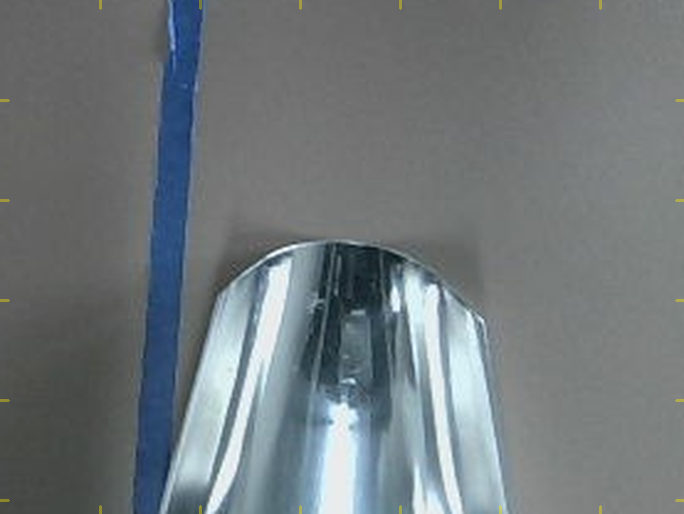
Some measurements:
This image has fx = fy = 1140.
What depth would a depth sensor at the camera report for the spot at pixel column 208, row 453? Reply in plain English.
Roughly 316 mm.
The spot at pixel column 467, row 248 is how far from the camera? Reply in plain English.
The spot at pixel column 467, row 248 sits about 326 mm away.
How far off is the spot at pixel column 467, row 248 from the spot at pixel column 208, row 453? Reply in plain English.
Roughly 91 mm.
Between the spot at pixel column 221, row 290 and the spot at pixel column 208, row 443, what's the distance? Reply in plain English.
Approximately 42 mm.
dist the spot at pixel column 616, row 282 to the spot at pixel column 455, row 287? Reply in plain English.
They're about 43 mm apart.
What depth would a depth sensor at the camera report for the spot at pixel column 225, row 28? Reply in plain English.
The spot at pixel column 225, row 28 sits about 312 mm away.
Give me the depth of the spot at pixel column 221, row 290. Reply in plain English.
Looks like 325 mm.
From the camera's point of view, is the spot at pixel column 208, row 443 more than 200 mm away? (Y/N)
Y
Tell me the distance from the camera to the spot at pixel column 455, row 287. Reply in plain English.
328 mm from the camera.
